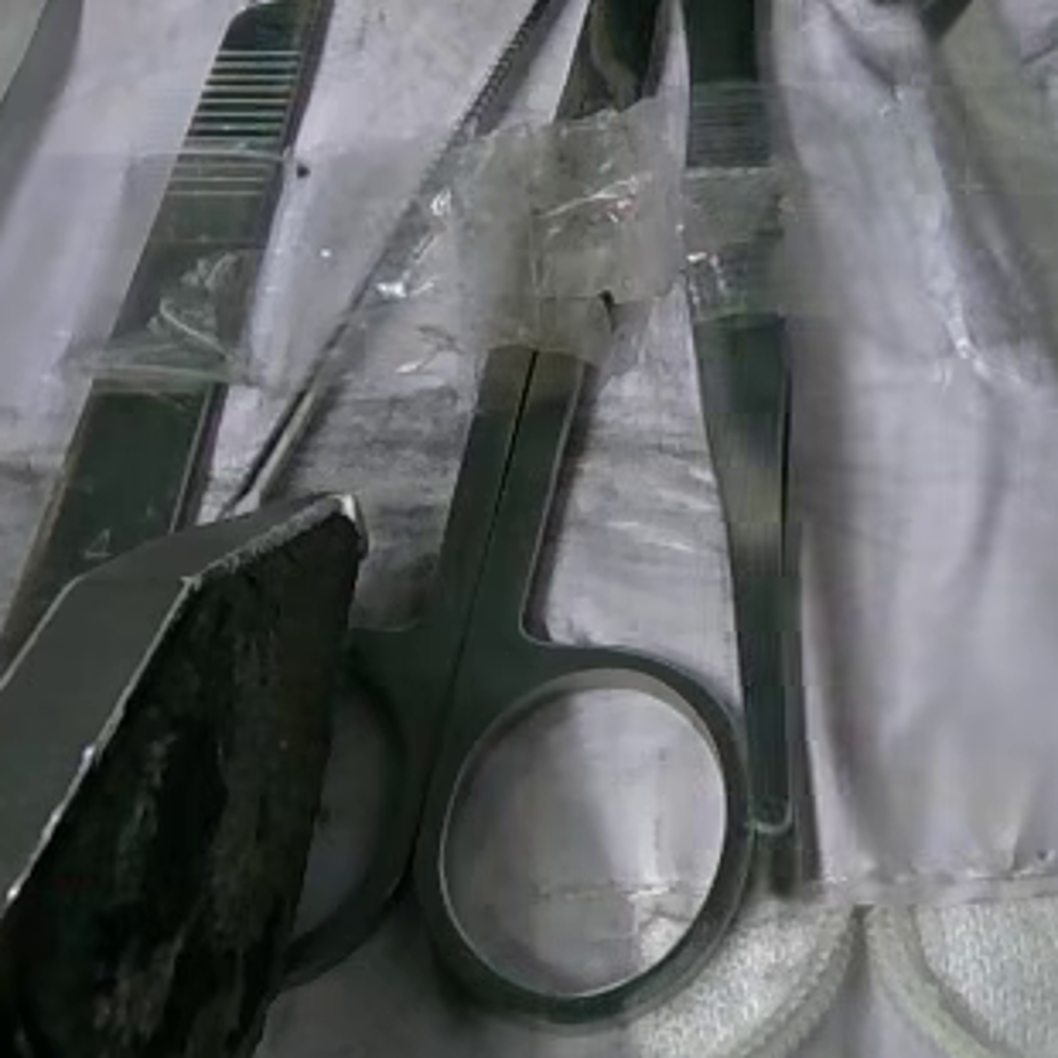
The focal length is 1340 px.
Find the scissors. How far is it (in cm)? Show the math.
Position in the image: (455, 674)
Endpoints: (351, 640), (733, 716)
Apparent size = √((733 - 351)² + (716 - 640)²) = 389 px
Physical size ≈ 2.7 cm
Depth = focal length · physical size / apparent size = 1340 · 2.7 / 389 = 9.3 cm
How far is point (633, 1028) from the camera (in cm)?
7.9
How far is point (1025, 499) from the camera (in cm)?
10.1
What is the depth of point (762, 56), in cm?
13.0
